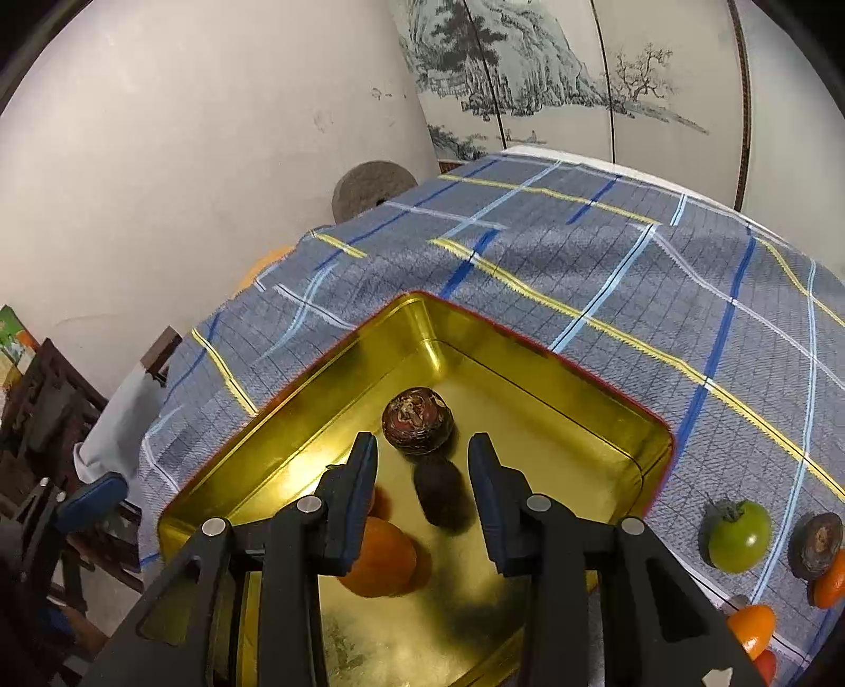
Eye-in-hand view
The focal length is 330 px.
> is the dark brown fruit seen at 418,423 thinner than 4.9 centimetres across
Yes
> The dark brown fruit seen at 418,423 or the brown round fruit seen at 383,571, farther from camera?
The dark brown fruit
